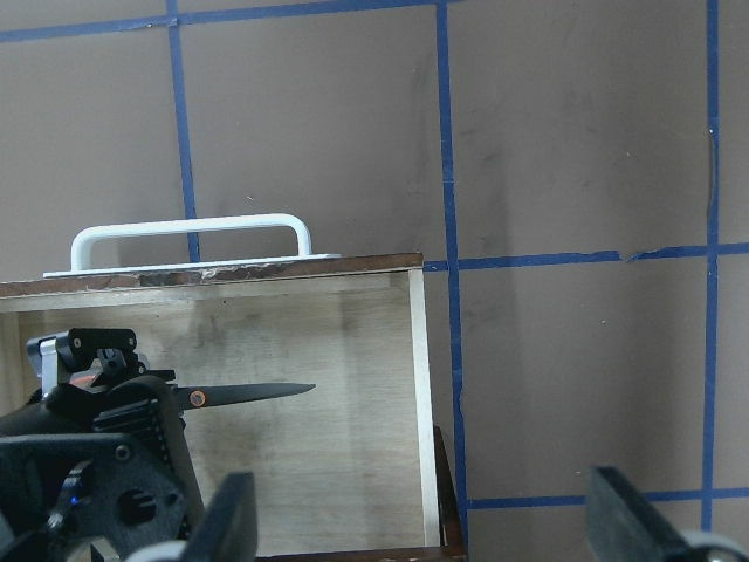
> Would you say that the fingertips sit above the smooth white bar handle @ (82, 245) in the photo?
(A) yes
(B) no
B
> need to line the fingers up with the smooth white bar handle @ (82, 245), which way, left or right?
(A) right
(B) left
B
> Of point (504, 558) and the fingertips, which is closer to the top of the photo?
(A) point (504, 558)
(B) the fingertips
B
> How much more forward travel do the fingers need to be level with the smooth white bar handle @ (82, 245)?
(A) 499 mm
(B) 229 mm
B
